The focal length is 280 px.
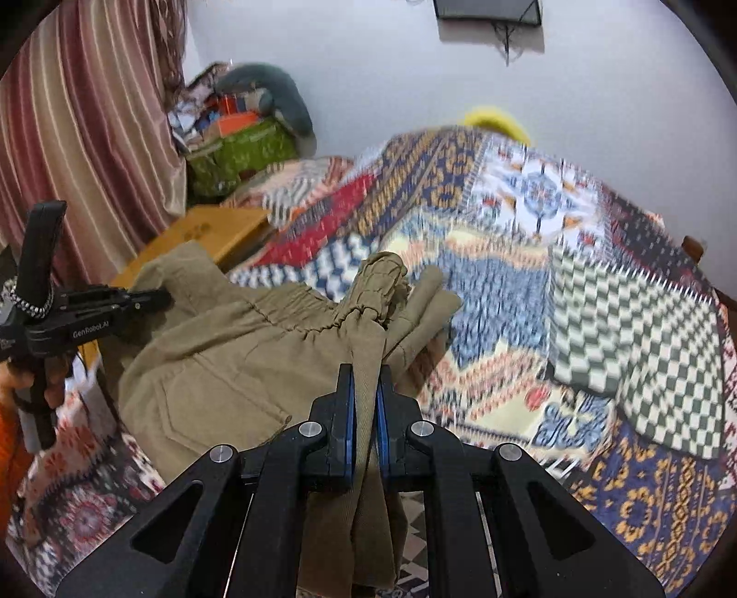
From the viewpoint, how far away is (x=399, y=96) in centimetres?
99.1

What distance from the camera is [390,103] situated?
103.2cm

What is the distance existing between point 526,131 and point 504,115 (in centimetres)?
11.2

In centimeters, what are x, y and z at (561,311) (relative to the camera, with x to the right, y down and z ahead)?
(15.7, 0.5, 18.1)

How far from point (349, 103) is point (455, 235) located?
3.976 ft

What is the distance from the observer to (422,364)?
19.0 centimetres

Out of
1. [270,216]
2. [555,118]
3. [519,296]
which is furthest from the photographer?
[555,118]

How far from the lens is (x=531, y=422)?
0.136 m

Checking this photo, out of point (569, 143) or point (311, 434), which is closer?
point (311, 434)

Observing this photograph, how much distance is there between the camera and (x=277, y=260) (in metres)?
0.377

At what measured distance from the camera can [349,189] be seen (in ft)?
1.381

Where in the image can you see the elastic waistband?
[299, 303]

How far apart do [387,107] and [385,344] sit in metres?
1.298

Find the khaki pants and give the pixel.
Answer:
(221, 359)

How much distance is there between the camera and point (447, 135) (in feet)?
1.348

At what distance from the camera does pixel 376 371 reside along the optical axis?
113 mm

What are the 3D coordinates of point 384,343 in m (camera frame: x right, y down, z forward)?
(0.012, 0.018, 0.129)

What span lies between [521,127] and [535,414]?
1.199 meters

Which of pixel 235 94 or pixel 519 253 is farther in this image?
pixel 235 94

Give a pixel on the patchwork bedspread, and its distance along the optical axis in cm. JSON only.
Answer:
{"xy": [529, 285], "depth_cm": 20.8}
